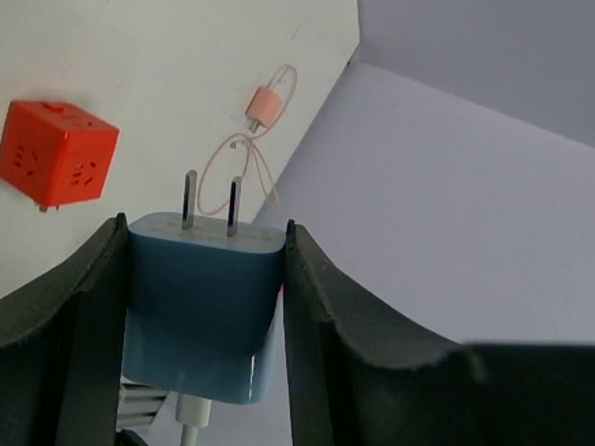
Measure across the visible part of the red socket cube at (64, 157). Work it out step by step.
True size ≈ 7.8 cm
Opposite edges: (2, 142), (108, 168)
Apparent size = √((108 − 2)² + (168 − 142)²) = 109 px
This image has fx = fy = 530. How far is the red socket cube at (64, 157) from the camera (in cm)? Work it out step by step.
Depth = focal length × true size / apparent size = 530 × 7.8 / 109 = 37.9 cm
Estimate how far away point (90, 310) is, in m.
0.092
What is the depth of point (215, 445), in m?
0.864
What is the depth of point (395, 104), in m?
1.002
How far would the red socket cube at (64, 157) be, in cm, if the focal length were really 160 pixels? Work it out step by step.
Depth = focal length × true size / apparent size = 160 × 7.8 / 109 = 11.4 cm
